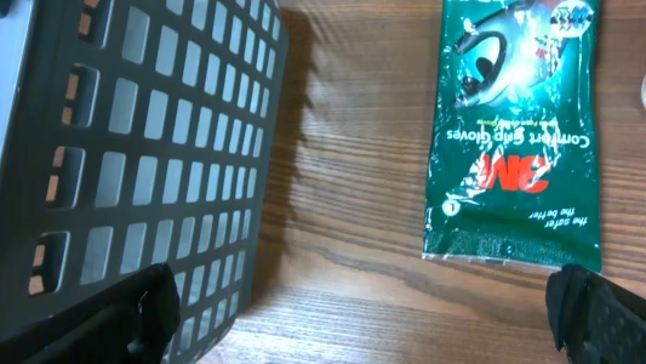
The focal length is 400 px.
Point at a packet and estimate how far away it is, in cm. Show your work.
Position in the image: (514, 165)
Edges: (437, 98), (592, 101)
Apparent size = sqrt((592 - 437)^2 + (101 - 98)^2) = 155 px
Actual size ≈ 12.6 cm
Depth = focal length * actual size / apparent size = 400 * 12.6 / 155 = 32.5 cm
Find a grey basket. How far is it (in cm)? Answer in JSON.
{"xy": [131, 86], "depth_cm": 19.5}
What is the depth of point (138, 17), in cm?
19.6
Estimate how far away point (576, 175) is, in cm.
31.6
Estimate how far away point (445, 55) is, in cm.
35.9
